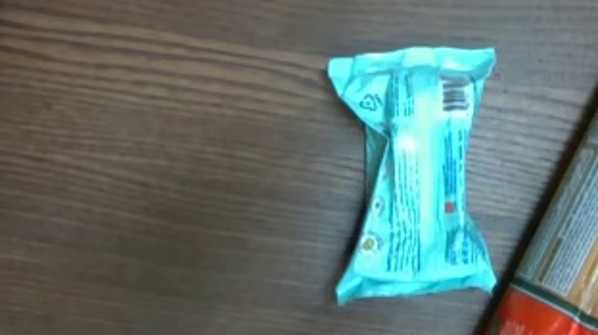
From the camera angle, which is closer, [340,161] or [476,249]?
[476,249]

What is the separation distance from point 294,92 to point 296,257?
8.7cm

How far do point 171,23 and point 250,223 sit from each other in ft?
0.361

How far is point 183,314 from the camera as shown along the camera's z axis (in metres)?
0.334

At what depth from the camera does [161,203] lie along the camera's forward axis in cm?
33.8

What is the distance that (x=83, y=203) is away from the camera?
1.119ft

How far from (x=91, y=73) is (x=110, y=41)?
19 millimetres

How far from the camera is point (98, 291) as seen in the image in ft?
1.109

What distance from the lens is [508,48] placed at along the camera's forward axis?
1.088 ft

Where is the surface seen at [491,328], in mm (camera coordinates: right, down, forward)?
(99, 83, 305)

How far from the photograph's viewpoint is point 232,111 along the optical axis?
339 millimetres

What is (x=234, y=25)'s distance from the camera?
0.342 m

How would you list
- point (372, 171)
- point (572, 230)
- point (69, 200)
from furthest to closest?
1. point (69, 200)
2. point (372, 171)
3. point (572, 230)

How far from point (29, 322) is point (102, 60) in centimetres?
13.9

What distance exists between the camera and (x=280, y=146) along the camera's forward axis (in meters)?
0.336

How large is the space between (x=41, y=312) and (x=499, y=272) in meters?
0.239

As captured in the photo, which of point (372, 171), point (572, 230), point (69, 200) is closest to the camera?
point (572, 230)

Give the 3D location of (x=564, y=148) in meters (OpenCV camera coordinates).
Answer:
(0.146, -0.011, 0.326)

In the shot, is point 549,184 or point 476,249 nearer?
point 476,249

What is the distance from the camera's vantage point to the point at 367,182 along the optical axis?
327mm

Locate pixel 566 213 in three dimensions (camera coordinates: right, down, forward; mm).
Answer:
(134, 23, 295)

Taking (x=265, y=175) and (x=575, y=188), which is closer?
(x=575, y=188)

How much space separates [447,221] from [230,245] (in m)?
0.115
